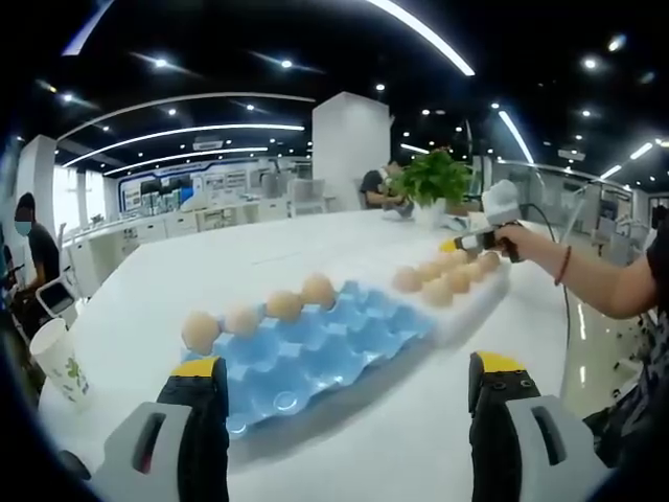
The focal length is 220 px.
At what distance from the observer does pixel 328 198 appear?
3.375 meters

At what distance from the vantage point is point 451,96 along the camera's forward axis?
9.765 ft

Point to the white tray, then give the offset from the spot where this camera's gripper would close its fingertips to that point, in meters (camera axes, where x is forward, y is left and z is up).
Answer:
(470, 298), offset (0.127, -0.169, -0.006)

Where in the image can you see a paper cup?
[52, 361]

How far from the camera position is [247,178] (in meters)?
5.840

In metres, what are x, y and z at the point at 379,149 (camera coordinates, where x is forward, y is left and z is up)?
(3.618, -0.655, 1.892)

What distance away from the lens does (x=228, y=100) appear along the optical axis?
121.64 inches

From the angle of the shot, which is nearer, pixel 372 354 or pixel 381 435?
pixel 381 435

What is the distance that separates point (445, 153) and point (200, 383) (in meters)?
0.965

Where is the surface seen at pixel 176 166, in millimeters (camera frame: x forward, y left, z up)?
(4601, 4749, 2499)

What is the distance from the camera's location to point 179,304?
29.2 centimetres

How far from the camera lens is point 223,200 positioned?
116.05 inches

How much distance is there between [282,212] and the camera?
2.801 metres

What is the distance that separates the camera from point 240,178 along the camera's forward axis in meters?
5.746

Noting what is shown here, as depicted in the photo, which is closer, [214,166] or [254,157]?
[214,166]

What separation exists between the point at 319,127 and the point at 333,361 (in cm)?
434.6

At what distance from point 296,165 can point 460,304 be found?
20.474 ft

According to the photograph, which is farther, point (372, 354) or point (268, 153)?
point (268, 153)

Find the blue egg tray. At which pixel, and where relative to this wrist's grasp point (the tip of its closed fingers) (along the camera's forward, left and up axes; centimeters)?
[314, 350], offset (5.2, 2.2, -3.2)

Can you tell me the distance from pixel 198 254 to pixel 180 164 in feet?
21.051
